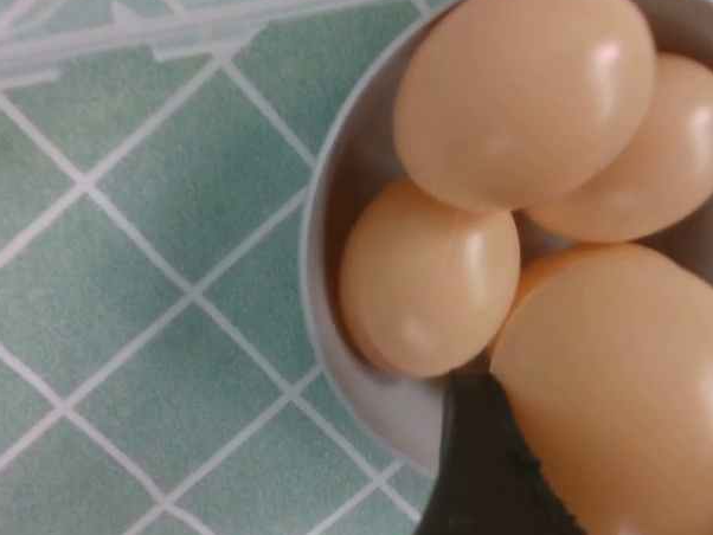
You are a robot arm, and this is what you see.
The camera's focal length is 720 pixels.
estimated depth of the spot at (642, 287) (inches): 4.3
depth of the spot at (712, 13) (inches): 6.0
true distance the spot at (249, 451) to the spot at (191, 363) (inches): 1.2
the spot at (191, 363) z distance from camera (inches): 7.8
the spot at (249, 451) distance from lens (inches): 8.1
